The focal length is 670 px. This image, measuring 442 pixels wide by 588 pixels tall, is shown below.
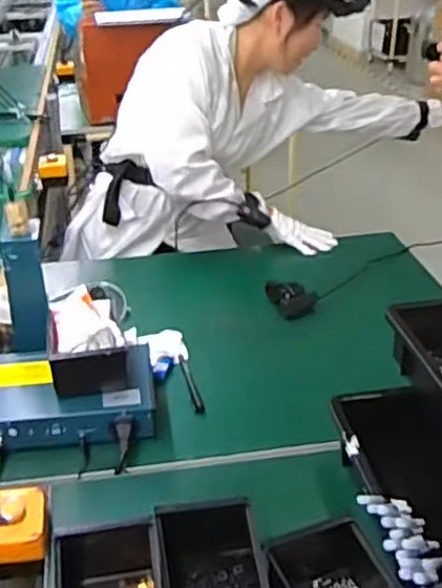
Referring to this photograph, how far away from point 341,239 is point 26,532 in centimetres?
87.1

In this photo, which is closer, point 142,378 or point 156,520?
point 156,520

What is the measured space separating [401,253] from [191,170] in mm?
444

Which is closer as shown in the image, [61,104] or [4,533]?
[4,533]

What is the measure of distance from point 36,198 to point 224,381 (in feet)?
3.063

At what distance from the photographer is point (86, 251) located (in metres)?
1.408

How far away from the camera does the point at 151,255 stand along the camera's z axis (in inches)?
54.78

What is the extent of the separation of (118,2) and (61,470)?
1991 millimetres

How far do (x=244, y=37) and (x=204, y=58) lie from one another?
135 mm

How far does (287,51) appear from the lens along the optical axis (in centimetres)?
132.4

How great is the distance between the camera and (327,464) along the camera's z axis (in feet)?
2.890

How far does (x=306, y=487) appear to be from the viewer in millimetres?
850

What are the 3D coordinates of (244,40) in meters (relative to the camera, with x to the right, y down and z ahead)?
(0.045, -0.503, 1.320)

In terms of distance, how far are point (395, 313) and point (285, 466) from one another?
0.242 metres

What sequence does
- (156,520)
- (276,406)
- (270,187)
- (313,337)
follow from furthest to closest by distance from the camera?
(270,187)
(313,337)
(276,406)
(156,520)

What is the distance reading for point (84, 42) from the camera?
1960 mm

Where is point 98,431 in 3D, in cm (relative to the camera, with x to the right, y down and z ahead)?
(-16.3, 17.9, 89.0)

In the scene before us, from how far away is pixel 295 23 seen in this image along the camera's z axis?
51.29 inches

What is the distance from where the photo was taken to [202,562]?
739 millimetres

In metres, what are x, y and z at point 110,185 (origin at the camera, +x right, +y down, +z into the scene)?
(-0.226, -0.223, 1.365)

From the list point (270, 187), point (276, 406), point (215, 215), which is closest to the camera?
point (276, 406)

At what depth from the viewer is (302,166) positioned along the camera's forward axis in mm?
2200

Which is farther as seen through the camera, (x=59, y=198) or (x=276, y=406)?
(x=59, y=198)
